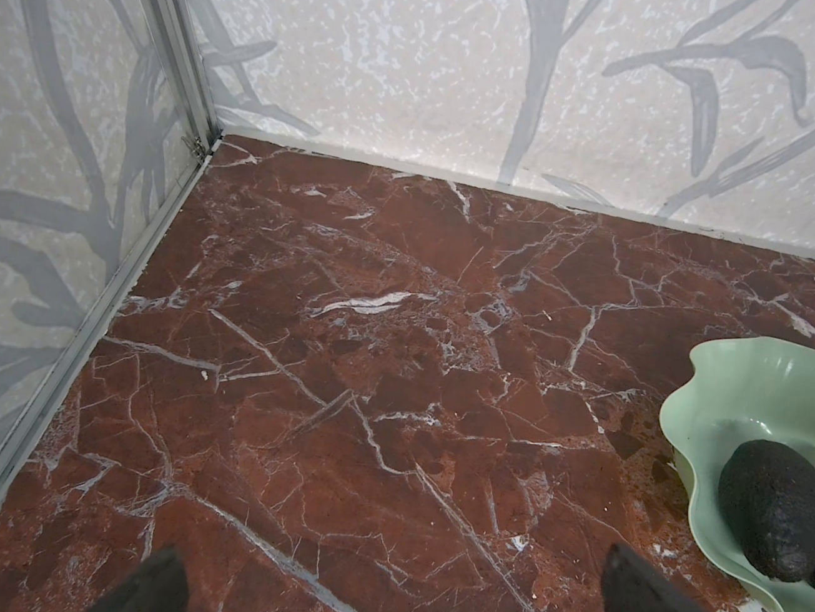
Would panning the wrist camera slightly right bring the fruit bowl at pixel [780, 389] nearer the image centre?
yes
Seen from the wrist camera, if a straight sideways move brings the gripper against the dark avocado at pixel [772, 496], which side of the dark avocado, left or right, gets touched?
left
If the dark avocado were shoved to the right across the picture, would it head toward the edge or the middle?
the edge
